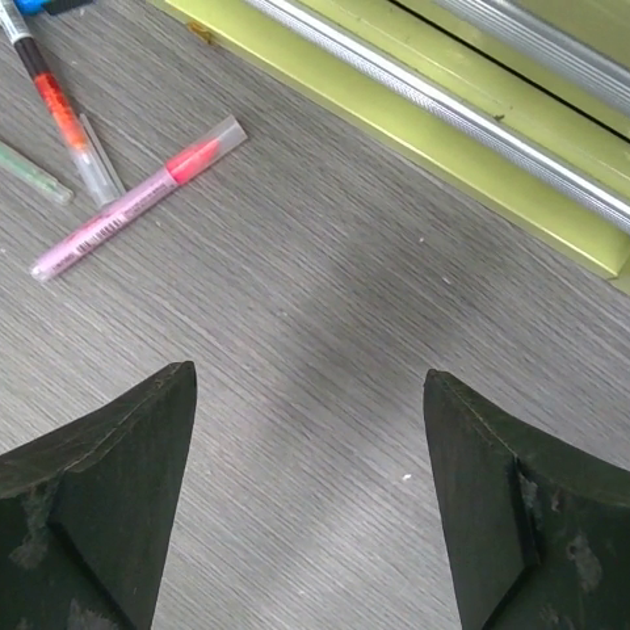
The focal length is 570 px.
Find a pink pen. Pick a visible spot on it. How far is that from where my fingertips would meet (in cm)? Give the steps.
Where the fingertips would meet: pixel (305, 381), depth: about 14.9 cm
Pink pen: pixel (226, 134), depth: about 25.6 cm
Ahead = object depth - fingertip depth = 25.6 - 14.9 = 10.7 cm
Right of the fingertips: about -3.8 cm
Down from the fingertips: about -9.9 cm
Straight-line distance = sqrt(ahead^2 + right^2 + down^2) = sqrt(10.7^2 + (-3.8)^2 + (-9.9)^2) = 15.1 cm
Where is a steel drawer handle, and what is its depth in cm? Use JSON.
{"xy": [311, 26], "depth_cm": 19.0}
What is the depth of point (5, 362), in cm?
27.4
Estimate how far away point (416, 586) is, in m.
0.260
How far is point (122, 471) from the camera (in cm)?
9.8
